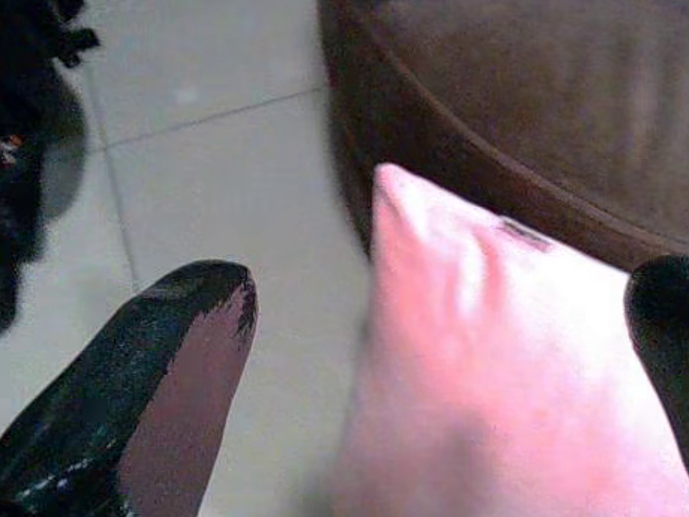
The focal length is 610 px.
<question>Which is more close to camera, the pink pillow at pixel (x=514, y=412) or the spot at pixel (x=444, y=180)?
A) the spot at pixel (x=444, y=180)
B) the pink pillow at pixel (x=514, y=412)</question>
<answer>B</answer>
<question>depth from camera for the spot at pixel (x=214, y=423)
A) 89 millimeters
B) 181 millimeters
C) 371 millimeters
D) 758 millimeters</question>
<answer>A</answer>
<question>From the camera's point of view, is the spot at pixel (x=168, y=23) more than 2000 millimeters away?
A) No
B) Yes</question>
<answer>A</answer>
<question>Estimate the distance between the camera and the spot at pixel (x=297, y=394).
A) 1216 millimeters
B) 2375 millimeters
C) 623 millimeters</question>
<answer>C</answer>
<question>How far is the spot at pixel (x=168, y=23) located from the pink pillow at pixel (x=514, y=412)?
A) 829 millimeters
B) 542 millimeters</question>
<answer>A</answer>
